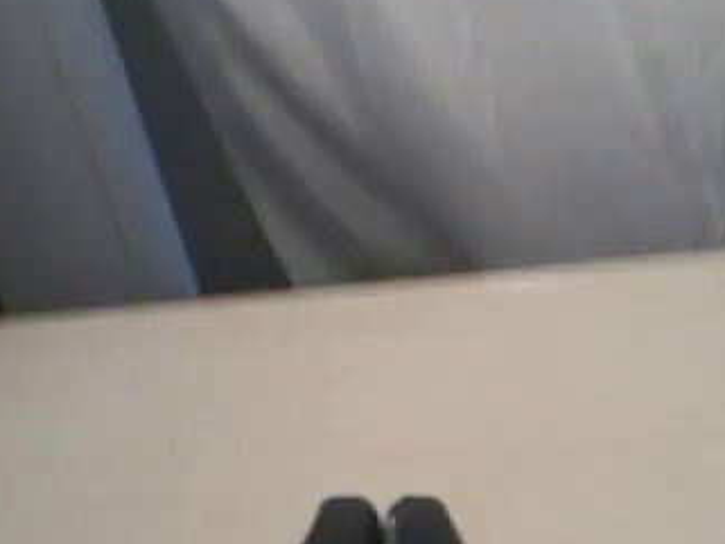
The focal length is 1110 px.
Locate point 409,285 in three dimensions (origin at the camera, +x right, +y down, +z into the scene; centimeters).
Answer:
(3.1, 0.9, 71.9)

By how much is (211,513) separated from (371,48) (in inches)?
15.49

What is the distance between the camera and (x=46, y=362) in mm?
711

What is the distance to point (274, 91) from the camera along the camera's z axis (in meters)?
0.893

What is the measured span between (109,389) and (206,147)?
0.363 metres

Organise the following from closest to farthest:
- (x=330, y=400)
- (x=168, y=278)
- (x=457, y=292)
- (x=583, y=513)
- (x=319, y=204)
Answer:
(x=583, y=513) < (x=330, y=400) < (x=457, y=292) < (x=319, y=204) < (x=168, y=278)

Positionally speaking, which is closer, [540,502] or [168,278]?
[540,502]

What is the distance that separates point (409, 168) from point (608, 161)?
155mm

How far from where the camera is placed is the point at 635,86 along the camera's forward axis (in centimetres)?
78.4

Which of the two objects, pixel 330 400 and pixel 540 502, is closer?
pixel 540 502

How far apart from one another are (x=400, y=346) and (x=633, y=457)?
168mm

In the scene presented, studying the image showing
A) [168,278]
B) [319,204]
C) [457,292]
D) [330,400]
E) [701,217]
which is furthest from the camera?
[168,278]

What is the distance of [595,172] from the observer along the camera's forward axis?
82.8 cm

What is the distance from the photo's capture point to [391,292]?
0.717m

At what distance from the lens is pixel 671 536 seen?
0.489 metres

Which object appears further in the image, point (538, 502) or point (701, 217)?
point (701, 217)

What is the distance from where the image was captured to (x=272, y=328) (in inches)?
27.54

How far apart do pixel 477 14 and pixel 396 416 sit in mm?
321

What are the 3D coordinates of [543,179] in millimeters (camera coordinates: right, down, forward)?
(137, -70, 840)

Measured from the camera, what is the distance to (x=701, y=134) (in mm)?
795

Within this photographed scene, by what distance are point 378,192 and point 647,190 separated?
8.77 inches

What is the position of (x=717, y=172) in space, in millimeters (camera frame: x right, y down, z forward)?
(258, -72, 810)

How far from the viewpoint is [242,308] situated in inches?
28.69
